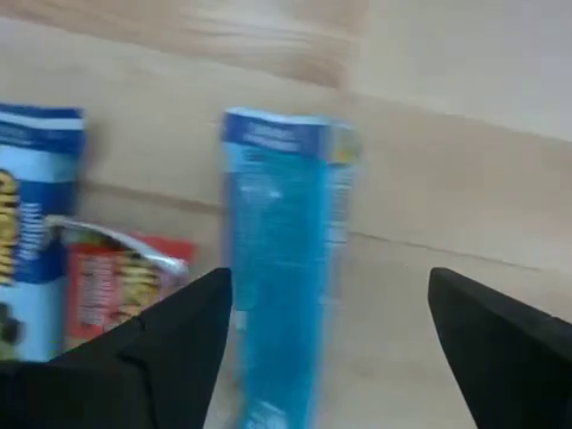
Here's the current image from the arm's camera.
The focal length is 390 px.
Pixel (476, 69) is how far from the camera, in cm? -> 12.2
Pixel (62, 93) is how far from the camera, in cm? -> 12.1
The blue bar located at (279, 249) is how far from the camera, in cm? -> 11.5
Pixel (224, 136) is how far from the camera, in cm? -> 12.2
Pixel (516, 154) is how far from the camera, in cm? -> 12.7
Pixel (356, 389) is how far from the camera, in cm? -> 14.2
